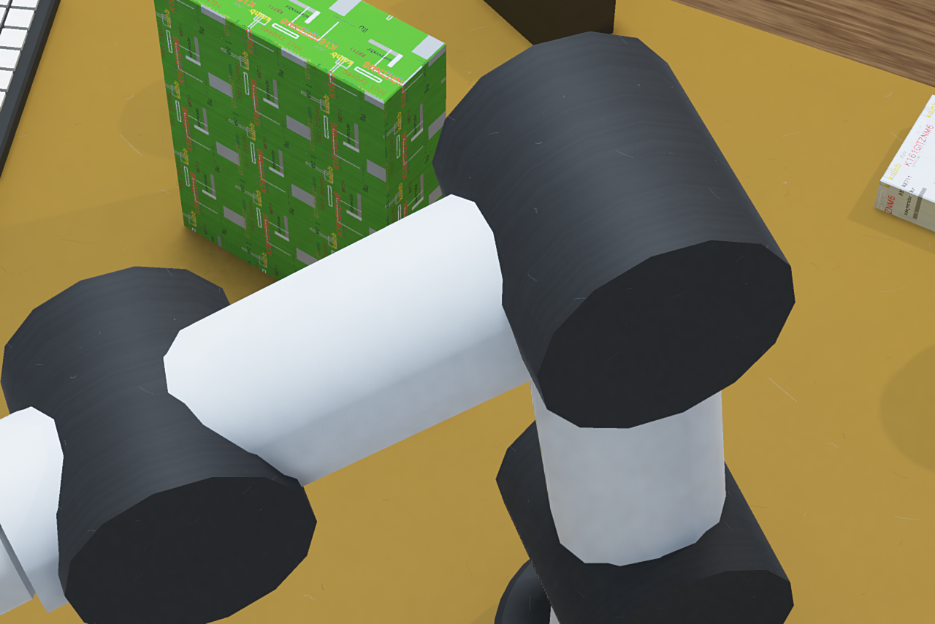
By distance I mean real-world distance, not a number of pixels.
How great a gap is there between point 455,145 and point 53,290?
51.6 cm

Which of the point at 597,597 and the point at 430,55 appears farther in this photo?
the point at 430,55

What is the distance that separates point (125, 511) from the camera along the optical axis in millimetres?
867

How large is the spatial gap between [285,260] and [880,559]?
15.23 inches

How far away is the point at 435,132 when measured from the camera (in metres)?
1.21

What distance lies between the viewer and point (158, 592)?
917 mm

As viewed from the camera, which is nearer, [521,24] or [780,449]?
[780,449]

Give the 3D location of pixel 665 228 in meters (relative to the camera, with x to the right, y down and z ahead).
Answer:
(0.072, -0.031, 0.806)

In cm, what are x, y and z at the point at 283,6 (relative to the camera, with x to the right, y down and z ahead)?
(-9.9, -16.4, 118.6)

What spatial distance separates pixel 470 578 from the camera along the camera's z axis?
1.20 metres

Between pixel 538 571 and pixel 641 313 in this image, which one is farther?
pixel 538 571

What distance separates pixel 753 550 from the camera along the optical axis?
101.6cm

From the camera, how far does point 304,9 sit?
1.18 metres

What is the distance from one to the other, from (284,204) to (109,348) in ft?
1.21

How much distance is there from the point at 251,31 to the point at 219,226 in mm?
188

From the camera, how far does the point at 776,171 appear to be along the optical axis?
1392mm

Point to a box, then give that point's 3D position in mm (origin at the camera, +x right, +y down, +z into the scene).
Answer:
[299,123], at (-92, -103, 1203)

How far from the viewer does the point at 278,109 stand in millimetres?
1207
